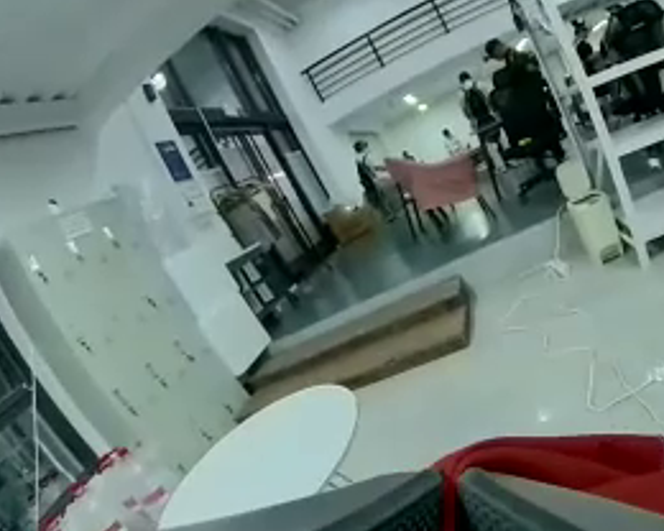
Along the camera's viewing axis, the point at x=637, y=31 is 1.69 m out.
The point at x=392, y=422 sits 1.72 m from the camera.
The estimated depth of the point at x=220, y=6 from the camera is 2.44 m.
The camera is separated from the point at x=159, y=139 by 3.83 m.
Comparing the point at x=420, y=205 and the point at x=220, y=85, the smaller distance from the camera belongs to the point at x=420, y=205.
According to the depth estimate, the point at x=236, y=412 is 2.72 m from the camera.
